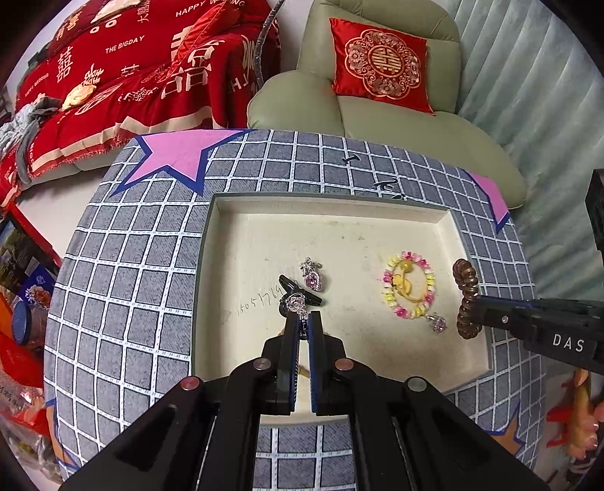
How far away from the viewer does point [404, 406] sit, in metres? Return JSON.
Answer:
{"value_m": 0.060}
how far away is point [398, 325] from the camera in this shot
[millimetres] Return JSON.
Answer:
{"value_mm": 214}
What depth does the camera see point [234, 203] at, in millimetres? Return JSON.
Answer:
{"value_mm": 234}
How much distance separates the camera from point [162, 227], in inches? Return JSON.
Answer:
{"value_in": 9.2}
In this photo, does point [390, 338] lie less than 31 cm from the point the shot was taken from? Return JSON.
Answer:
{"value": true}
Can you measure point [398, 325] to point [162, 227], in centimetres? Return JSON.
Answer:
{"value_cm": 28.0}
